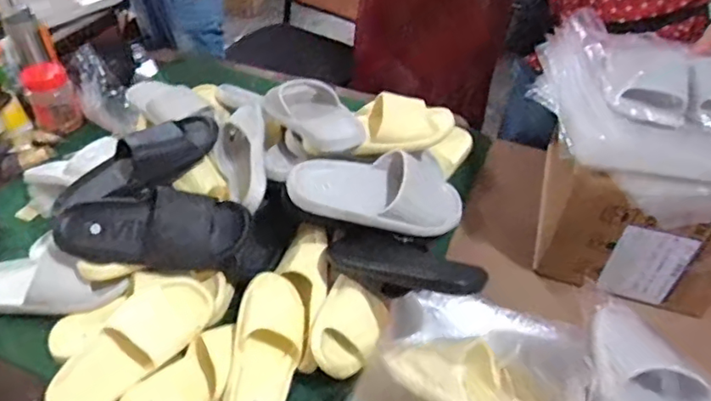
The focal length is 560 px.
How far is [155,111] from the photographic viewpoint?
1020 millimetres

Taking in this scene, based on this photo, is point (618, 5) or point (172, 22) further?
point (172, 22)

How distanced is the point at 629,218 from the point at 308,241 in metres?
0.479

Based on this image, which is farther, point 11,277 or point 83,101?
point 83,101

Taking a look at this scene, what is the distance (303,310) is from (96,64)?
0.741 metres

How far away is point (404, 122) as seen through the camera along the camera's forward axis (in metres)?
0.897

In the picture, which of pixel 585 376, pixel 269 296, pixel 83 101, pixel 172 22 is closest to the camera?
pixel 585 376

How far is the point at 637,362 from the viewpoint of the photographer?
0.622 meters

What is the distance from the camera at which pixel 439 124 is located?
902 millimetres

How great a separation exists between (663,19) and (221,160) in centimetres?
88.5

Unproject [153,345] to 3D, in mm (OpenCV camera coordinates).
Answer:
(-268, 192, 742)

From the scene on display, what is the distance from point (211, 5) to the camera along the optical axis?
1.400 meters

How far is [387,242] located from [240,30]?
6.397ft

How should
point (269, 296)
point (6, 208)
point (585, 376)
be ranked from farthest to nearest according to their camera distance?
point (6, 208), point (269, 296), point (585, 376)

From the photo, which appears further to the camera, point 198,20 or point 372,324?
point 198,20

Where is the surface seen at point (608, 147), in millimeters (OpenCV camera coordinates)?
(378, -79, 834)

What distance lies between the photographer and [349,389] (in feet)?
2.513

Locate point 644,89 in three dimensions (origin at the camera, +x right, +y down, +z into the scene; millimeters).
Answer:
(434, -166, 840)

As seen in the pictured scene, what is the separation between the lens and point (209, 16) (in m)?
1.409

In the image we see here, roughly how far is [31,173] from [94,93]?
277mm

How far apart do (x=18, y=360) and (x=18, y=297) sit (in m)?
0.095

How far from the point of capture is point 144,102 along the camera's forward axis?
1033mm

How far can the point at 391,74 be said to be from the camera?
1667 mm
